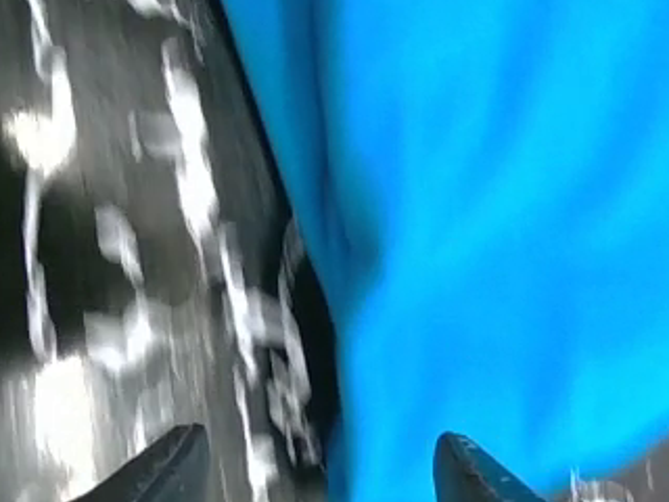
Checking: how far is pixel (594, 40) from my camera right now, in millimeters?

190 mm

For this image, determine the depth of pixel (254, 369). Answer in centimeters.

19.2 cm

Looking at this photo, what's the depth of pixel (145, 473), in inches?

4.5 in

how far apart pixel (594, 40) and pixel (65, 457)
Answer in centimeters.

14.9 cm

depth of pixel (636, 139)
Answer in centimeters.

20.1 cm

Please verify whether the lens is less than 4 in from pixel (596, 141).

no

